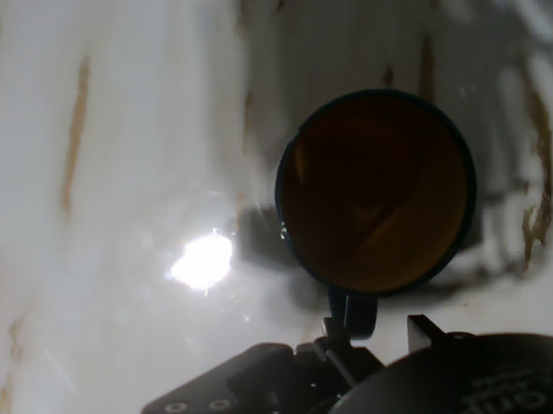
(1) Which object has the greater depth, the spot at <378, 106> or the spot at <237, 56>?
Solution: the spot at <237, 56>
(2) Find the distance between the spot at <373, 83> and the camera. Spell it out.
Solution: twelve inches
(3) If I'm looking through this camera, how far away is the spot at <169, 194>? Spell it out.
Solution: twelve inches
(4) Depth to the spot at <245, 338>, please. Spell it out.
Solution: twelve inches
